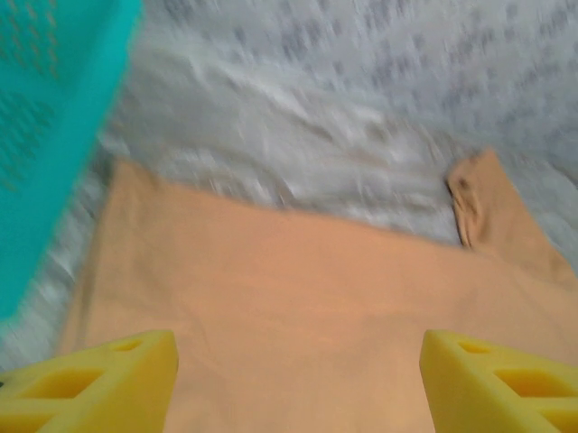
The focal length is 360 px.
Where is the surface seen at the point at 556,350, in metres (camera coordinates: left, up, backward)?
(-0.316, -0.160, -0.421)

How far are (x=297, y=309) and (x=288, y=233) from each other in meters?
0.066

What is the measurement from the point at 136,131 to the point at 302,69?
19.8 cm

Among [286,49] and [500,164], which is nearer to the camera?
[286,49]

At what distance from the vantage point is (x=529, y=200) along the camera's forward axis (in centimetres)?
50.7

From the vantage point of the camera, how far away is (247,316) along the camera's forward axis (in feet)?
0.892

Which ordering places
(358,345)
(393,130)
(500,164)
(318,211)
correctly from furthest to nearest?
(500,164), (393,130), (318,211), (358,345)

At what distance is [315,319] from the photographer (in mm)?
296

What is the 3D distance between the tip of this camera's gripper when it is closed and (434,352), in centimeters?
3.4

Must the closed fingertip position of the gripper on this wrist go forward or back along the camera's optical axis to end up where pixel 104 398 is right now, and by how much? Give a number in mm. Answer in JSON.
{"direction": "back", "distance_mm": 31}

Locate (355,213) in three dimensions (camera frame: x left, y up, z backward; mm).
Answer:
(-62, 4, -354)

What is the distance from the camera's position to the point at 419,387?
31.9cm

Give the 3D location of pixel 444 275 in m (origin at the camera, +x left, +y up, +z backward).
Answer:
(-0.163, -0.063, -0.380)

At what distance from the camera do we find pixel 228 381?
0.250 metres

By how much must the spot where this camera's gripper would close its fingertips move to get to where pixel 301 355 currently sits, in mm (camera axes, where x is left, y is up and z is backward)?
(-5, -75, -187)

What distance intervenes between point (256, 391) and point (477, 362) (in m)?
0.218

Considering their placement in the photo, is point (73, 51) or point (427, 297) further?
point (427, 297)

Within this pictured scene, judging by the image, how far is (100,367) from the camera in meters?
0.071

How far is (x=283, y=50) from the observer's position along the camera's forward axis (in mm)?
369

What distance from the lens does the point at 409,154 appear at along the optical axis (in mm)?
422

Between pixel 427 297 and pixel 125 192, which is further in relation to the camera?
pixel 427 297

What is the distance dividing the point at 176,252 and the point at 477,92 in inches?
16.33

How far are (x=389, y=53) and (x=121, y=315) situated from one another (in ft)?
1.173

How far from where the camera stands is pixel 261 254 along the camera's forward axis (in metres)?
0.294

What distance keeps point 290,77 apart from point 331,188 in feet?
0.430

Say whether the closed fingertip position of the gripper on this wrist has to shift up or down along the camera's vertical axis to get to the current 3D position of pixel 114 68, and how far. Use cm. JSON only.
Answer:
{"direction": "up", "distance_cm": 11.1}

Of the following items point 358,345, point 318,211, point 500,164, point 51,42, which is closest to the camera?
point 51,42
